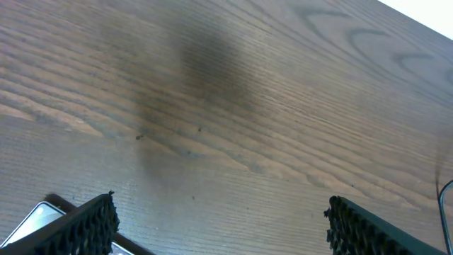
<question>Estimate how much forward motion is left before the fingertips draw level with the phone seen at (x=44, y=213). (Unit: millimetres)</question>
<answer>Looks like 71 millimetres.</answer>
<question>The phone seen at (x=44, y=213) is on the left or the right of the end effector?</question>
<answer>Hmm, left.</answer>
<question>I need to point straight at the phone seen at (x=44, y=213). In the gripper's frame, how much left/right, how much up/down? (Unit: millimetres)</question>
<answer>Go 156 millimetres to the left and 79 millimetres down.</answer>
